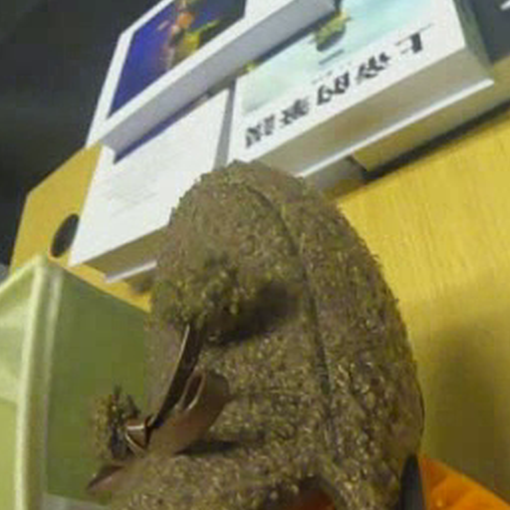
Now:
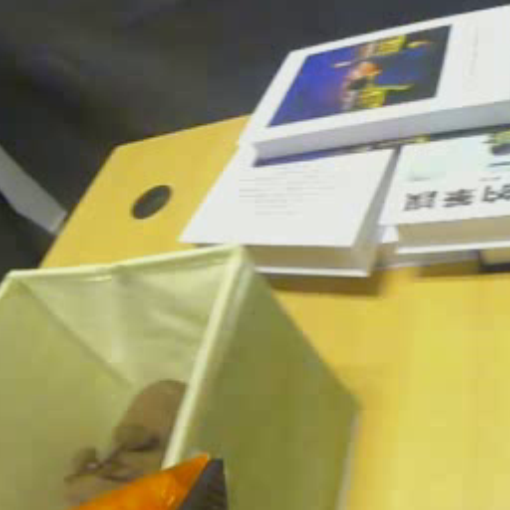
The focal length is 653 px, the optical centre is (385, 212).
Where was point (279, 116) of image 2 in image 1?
[116, 102]
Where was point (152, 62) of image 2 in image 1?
[18, 99]
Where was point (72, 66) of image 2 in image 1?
out of view
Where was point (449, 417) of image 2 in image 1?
hidden
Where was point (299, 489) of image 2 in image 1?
hidden
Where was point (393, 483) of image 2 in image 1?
hidden
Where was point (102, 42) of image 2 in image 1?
out of view
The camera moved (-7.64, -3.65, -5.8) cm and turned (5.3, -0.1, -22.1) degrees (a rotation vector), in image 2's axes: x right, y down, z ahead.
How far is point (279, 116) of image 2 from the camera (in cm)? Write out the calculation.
Same point in image 1: (116, 102)
Lens distortion: too large to triangulate
Estimated depth ≈ 55.6 cm
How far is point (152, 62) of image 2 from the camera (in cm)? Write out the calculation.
Same point in image 1: (18, 99)
Lens distortion: too large to triangulate
Estimated depth ≈ 84.4 cm
